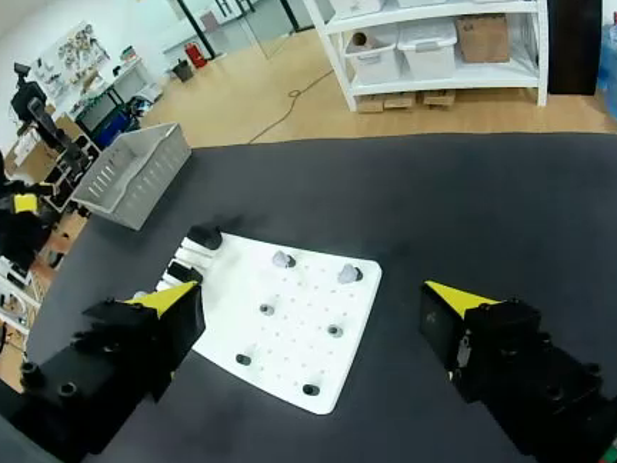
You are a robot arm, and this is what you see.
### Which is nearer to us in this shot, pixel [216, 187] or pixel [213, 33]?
Pixel [216, 187].

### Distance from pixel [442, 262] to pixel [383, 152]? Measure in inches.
Approximately 7.0 in.

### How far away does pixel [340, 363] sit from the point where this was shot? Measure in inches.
Approximately 10.0 in.

